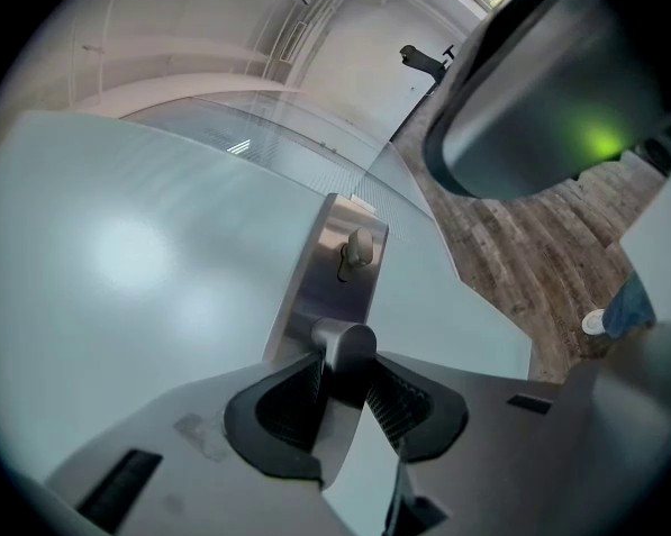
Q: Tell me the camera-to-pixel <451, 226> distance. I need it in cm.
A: Close to 121.2 centimeters.
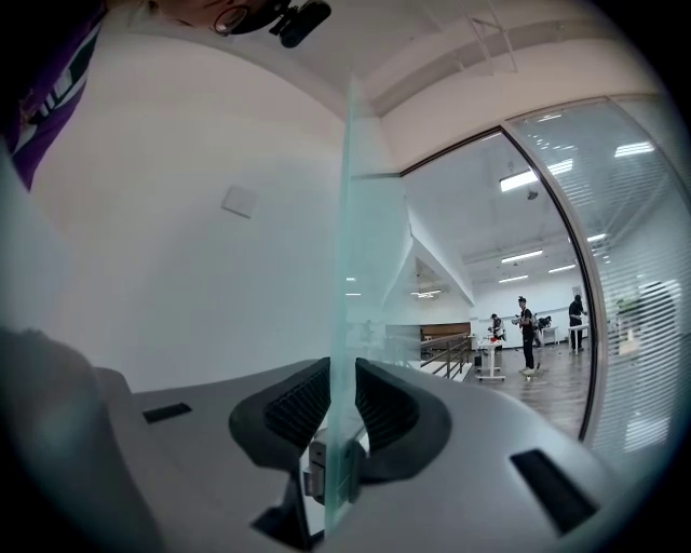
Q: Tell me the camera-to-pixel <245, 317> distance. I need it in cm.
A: Close to 37.8 centimeters.
